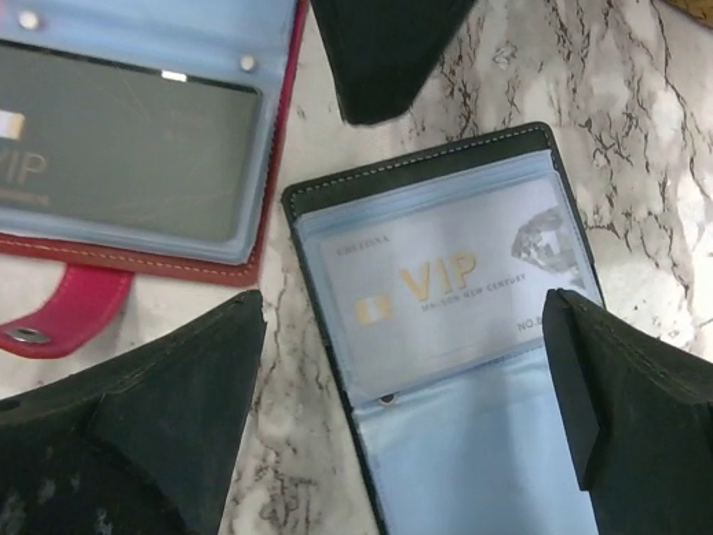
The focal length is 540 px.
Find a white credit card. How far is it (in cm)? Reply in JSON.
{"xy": [439, 289], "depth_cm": 18.8}
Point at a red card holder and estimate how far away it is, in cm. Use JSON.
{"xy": [90, 293], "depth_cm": 17.4}
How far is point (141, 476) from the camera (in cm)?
8.8
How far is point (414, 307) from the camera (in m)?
0.187
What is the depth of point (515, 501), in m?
0.186
